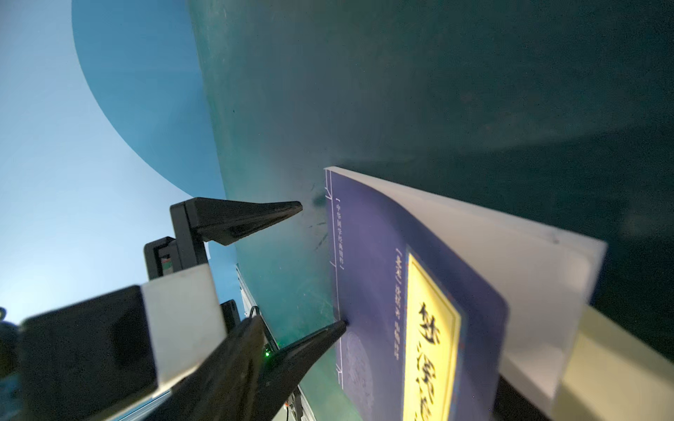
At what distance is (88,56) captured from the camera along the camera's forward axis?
18.10 inches

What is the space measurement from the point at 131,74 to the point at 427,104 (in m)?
0.648

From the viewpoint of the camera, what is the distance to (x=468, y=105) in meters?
0.083

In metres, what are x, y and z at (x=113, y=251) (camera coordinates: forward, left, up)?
(0.558, 0.526, -0.107)

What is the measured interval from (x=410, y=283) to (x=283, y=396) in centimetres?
9.7

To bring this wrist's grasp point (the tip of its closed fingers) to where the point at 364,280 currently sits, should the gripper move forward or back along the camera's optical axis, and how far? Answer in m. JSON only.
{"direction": "forward", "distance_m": 0.054}

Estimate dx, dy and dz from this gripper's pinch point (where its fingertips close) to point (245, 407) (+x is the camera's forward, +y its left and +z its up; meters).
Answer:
(-0.005, 0.039, -0.021)

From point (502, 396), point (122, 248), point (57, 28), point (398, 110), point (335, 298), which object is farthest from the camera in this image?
point (122, 248)

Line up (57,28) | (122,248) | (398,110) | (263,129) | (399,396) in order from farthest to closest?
(122,248)
(57,28)
(263,129)
(399,396)
(398,110)

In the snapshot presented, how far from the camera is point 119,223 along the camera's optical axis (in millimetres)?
549

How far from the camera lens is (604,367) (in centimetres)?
6.5

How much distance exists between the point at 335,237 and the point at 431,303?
0.259ft

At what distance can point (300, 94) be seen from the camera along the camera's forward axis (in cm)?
17.9

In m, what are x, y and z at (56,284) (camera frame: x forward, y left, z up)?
(0.530, 0.628, -0.172)

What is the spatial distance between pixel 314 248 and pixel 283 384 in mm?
98

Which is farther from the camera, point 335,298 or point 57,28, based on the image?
point 57,28

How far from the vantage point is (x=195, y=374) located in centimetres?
7.6

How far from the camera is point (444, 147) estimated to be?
0.306ft

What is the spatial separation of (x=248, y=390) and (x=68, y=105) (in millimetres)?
664

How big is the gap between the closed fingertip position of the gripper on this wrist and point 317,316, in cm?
15.7

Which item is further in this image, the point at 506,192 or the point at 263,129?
the point at 263,129

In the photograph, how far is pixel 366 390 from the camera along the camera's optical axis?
176 millimetres

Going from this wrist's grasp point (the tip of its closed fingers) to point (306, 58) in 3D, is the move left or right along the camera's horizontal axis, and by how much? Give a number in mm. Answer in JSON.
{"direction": "left", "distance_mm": 25}

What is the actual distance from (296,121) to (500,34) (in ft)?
0.482

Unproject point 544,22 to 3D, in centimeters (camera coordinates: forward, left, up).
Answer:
(6.3, -5.6, 4.5)

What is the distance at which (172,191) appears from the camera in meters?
0.577

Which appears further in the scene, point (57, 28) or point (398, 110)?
point (57, 28)
